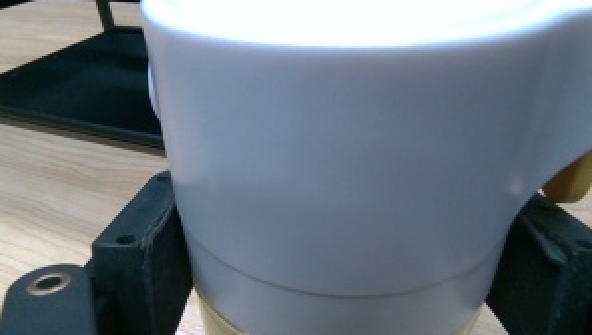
### Is the separation between the surface at (26,72) and the camera under 20 cm? Yes or no?
No.

### Camera-to-surface at (14,28) range, in centimetres?
Approx. 42.8 cm.

### Estimate the distance from the camera to the surface at (82,16). (in centimetres)
Approx. 46.7 cm.

### The surface at (8,18) and the surface at (62,118): which of them is farther from the lens?
The surface at (8,18).

### Give me the range from the camera to the surface at (20,210). (in centimetres)
Approx. 17.8 cm.

### Please report the distance between the lens and the surface at (142,108). (in centimetres)
Approx. 25.1 cm.

### how far between the surface at (14,28) and the surface at (82,16)
(in centimetres)
Approx. 6.8 cm.

